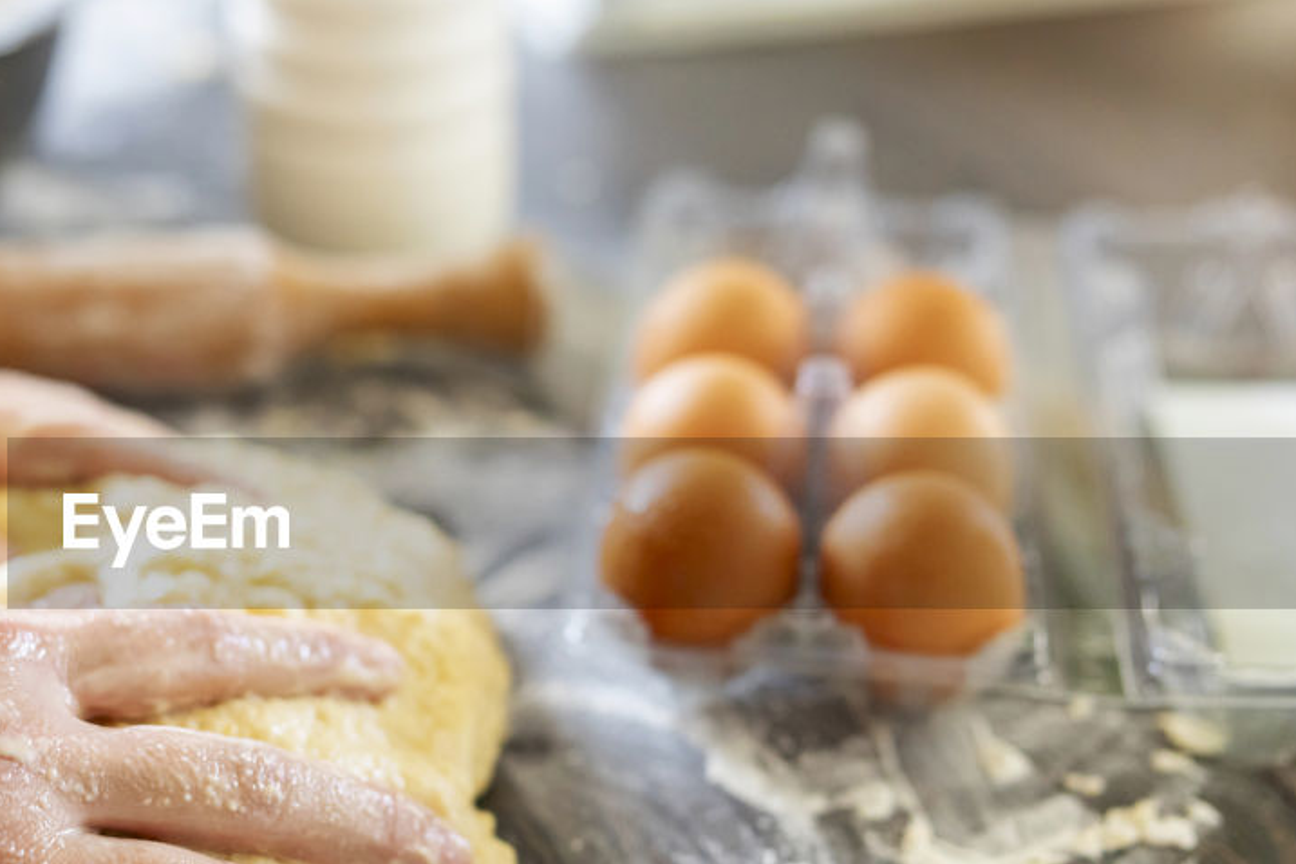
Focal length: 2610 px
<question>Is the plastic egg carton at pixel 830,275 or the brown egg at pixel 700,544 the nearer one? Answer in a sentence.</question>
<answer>The brown egg is closer to the camera.</answer>
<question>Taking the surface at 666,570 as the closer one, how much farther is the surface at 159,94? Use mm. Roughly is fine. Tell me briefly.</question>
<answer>by 296 mm</answer>
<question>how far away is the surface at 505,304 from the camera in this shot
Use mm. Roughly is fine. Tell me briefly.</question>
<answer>Around 712 mm.</answer>
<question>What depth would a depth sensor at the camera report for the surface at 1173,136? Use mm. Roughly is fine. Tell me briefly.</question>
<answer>About 828 mm.</answer>
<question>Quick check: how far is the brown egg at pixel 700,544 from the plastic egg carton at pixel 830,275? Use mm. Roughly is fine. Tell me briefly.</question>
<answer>approx 155 mm</answer>
